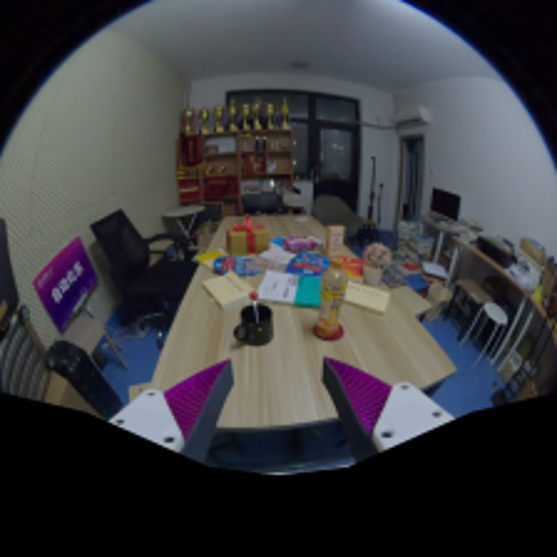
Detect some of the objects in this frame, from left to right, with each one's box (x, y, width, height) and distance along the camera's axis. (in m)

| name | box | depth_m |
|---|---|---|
| black office chair | [90, 209, 106, 119] | 1.289 |
| gold trophy | [182, 109, 14, 28] | 2.567 |
| beige notebook | [204, 271, 52, 35] | 0.779 |
| gold gift box | [226, 229, 45, 27] | 1.033 |
| black mug | [234, 303, 40, 43] | 0.546 |
| black office chair | [241, 191, 45, 23] | 2.505 |
| teal book | [293, 276, 28, 32] | 0.807 |
| beige notebook | [346, 281, 44, 32] | 0.753 |
| black computer monitor | [430, 189, 30, 32] | 2.177 |

